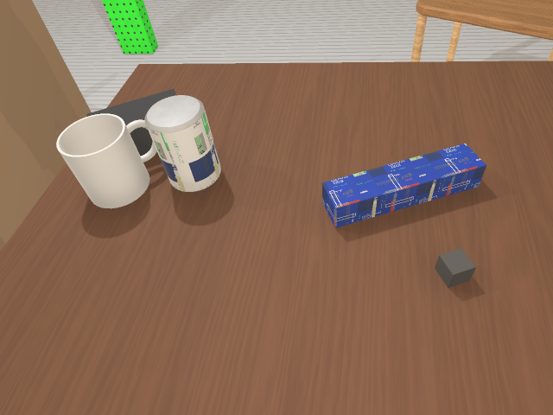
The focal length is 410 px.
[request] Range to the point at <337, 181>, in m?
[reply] 0.491
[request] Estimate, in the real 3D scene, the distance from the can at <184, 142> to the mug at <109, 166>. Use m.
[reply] 0.101
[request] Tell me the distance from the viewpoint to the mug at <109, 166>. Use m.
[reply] 0.506
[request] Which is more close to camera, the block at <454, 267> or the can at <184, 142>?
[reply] block
